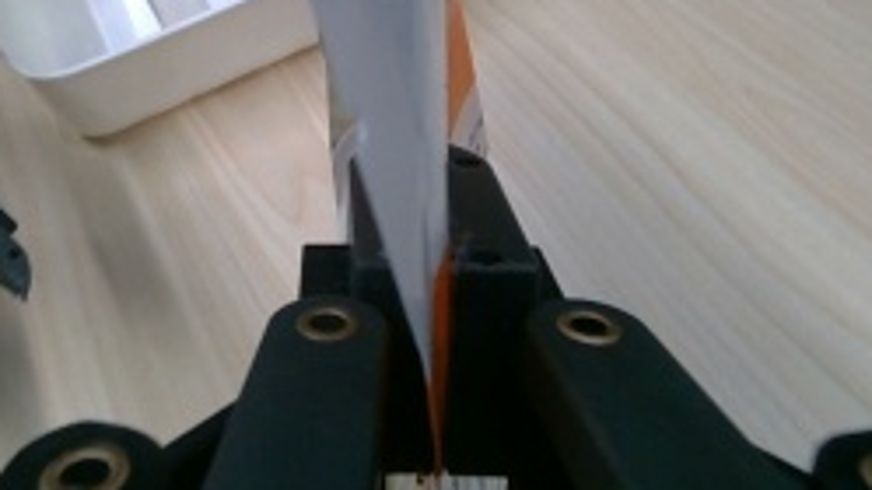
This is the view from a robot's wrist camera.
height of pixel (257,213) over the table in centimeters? 0.0
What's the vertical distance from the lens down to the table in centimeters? 24.8
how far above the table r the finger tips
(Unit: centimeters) 15.5
